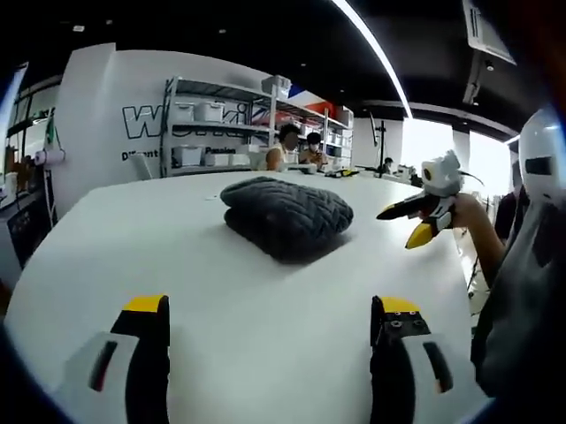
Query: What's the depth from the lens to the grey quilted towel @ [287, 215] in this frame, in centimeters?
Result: 22.6
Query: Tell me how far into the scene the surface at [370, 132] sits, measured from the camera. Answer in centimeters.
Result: 495.5
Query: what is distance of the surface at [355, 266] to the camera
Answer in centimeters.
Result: 21.2
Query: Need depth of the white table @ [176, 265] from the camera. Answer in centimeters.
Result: 18.7
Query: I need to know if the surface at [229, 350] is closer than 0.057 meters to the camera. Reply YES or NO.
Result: NO
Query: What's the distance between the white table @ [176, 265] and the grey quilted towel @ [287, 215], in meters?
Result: 0.147
